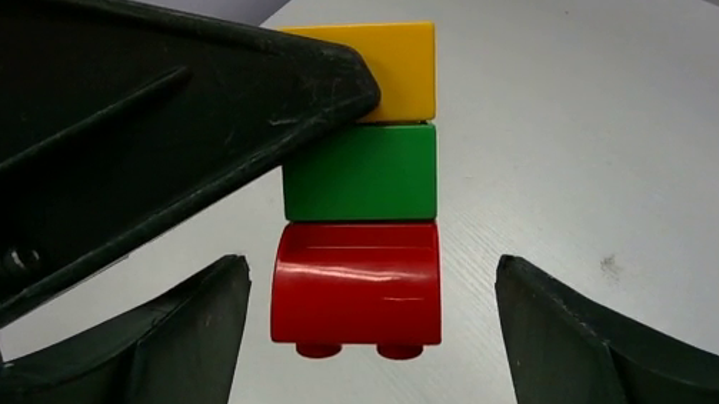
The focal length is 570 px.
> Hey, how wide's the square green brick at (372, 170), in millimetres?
roughly 19 mm
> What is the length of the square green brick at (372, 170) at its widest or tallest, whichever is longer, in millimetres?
roughly 31 mm
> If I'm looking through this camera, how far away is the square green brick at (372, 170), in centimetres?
roughly 11 cm
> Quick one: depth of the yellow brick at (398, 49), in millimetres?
roughly 108 mm
